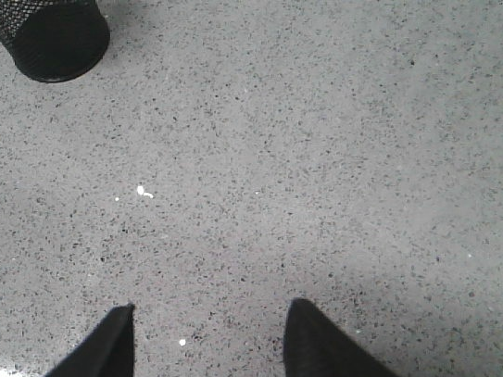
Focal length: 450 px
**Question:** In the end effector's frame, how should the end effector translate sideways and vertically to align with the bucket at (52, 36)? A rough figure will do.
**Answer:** Left 11 centimetres / up 7 centimetres

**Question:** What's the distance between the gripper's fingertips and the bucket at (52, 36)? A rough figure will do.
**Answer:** Approximately 29 centimetres

